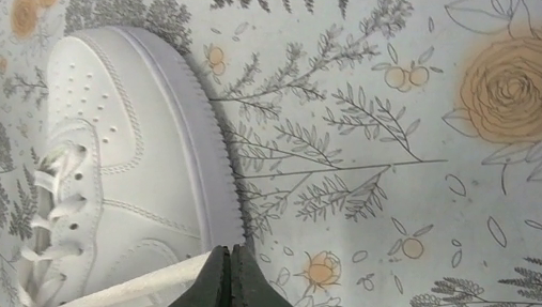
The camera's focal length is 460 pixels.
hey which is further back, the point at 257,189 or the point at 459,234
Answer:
point at 257,189
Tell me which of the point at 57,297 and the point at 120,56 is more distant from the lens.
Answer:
point at 120,56
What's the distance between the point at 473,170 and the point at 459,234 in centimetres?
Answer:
2.8
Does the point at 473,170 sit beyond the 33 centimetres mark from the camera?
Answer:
No.
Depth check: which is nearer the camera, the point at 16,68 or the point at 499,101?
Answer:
point at 499,101
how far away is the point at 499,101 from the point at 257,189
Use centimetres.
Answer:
12.3
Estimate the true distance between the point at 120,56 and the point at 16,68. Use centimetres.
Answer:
19.8
